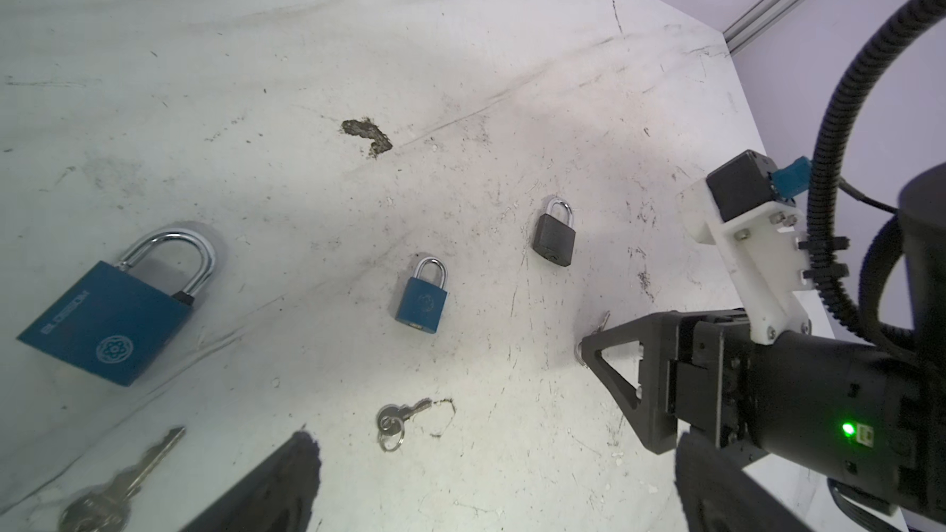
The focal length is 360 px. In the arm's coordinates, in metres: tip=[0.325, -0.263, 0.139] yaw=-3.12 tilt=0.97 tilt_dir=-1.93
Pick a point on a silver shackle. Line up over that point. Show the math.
Silver shackle: at (143, 246)
Spot straight below the gripper: (391, 439)
Offset right in the picture: about -0.119 m
Offset up in the picture: about 0.077 m
Picture right, in the arm's axes = (cos(yaw), sin(yaw)) = (cos(-3.12), sin(-3.12)) = (-1.000, -0.022)
Picture up, in the arm's axes = (-sin(yaw), cos(yaw)) = (0.022, -1.000)
Move = offset right * picture right + offset up * picture up = -0.119 * (-1.000, -0.022) + 0.077 * (0.022, -1.000) = (0.121, -0.074) m
New position = tip + move = (0.325, -0.263) + (0.121, -0.074) = (0.446, -0.337) m
Length of the move = sqrt(0.121^2 + (-0.074)^2) = 0.142 m
Lined up to begin with (within 0.02 m)? 0.142 >= 0.02, so no
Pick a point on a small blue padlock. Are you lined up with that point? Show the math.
Small blue padlock: at (420, 310)
Spot straight below the gripper: (391, 439)
Offset right in the picture: about 0.007 m
Offset up in the picture: about 0.063 m
Picture right, in the arm's axes = (cos(yaw), sin(yaw)) = (cos(-3.12), sin(-3.12)) = (-1.000, -0.022)
Picture up, in the arm's axes = (-sin(yaw), cos(yaw)) = (0.022, -1.000)
Move = offset right * picture right + offset up * picture up = 0.007 * (-1.000, -0.022) + 0.063 * (0.022, -1.000) = (-0.006, -0.063) m
New position = tip + move = (0.325, -0.263) + (-0.006, -0.063) = (0.319, -0.326) m
Length of the move = sqrt((-0.006)^2 + (-0.063)^2) = 0.063 m
Lined up (within 0.02 m)? 0.063 >= 0.02, so no
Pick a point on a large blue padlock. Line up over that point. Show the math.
Large blue padlock: at (111, 323)
Spot straight below the gripper: (391, 439)
Offset right in the picture: about -0.118 m
Offset up in the picture: about 0.043 m
Picture right, in the arm's axes = (cos(yaw), sin(yaw)) = (cos(-3.12), sin(-3.12)) = (-1.000, -0.022)
Picture up, in the arm's axes = (-sin(yaw), cos(yaw)) = (0.022, -1.000)
Move = offset right * picture right + offset up * picture up = -0.118 * (-1.000, -0.022) + 0.043 * (0.022, -1.000) = (0.119, -0.040) m
New position = tip + move = (0.325, -0.263) + (0.119, -0.040) = (0.444, -0.303) m
Length of the move = sqrt(0.119^2 + (-0.040)^2) = 0.126 m
Lined up to begin with (within 0.02 m)? 0.126 >= 0.02, so no
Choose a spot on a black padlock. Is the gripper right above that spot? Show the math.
Black padlock: at (554, 233)
Spot straight below the gripper: (391, 439)
Offset right in the picture: about 0.106 m
Offset up in the picture: about 0.130 m
Picture right, in the arm's axes = (cos(yaw), sin(yaw)) = (cos(-3.12), sin(-3.12)) = (-1.000, -0.022)
Picture up, in the arm's axes = (-sin(yaw), cos(yaw)) = (0.022, -1.000)
Move = offset right * picture right + offset up * picture up = 0.106 * (-1.000, -0.022) + 0.130 * (0.022, -1.000) = (-0.103, -0.132) m
New position = tip + move = (0.325, -0.263) + (-0.103, -0.132) = (0.222, -0.395) m
Length of the move = sqrt((-0.103)^2 + (-0.132)^2) = 0.167 m
Lined up (within 0.02 m)? 0.167 >= 0.02, so no
